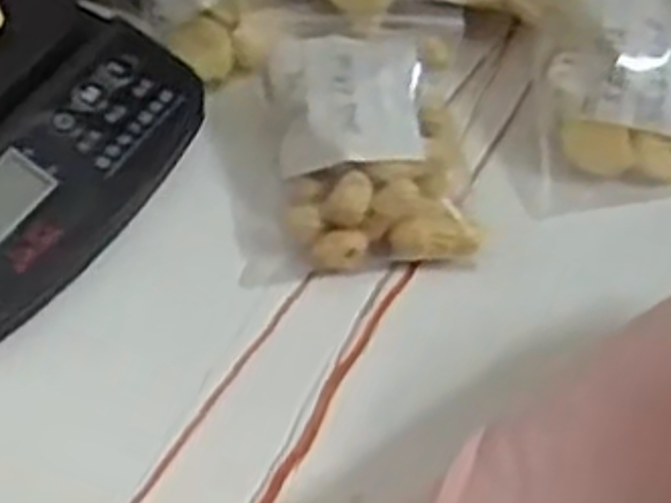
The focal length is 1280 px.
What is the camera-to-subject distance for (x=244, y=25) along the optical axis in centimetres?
46.7

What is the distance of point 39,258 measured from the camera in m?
0.405

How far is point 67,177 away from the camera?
0.424m

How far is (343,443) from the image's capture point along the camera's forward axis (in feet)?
1.274

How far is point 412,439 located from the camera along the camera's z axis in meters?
0.392

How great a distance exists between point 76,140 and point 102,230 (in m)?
0.036

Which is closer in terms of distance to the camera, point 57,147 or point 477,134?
point 57,147

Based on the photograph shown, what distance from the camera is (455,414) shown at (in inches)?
15.68

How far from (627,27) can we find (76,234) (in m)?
0.200

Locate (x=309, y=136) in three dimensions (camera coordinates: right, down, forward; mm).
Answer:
(-9, -38, 424)

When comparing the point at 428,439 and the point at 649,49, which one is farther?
the point at 649,49

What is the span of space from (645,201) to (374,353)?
0.121 metres

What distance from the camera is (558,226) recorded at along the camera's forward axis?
45.1cm

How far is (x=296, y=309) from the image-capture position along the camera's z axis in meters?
0.418

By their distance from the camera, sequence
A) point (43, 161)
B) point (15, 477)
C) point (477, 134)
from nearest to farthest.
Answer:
point (15, 477) → point (43, 161) → point (477, 134)

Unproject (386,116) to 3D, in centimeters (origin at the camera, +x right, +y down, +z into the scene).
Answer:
(1.6, -4.4, 42.5)

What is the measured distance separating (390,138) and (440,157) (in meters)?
0.021

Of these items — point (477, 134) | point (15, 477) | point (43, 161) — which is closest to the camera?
point (15, 477)

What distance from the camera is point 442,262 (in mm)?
427

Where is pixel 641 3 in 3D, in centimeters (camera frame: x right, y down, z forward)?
(10.5, -8.5, 45.0)

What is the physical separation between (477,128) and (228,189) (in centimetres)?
9.7
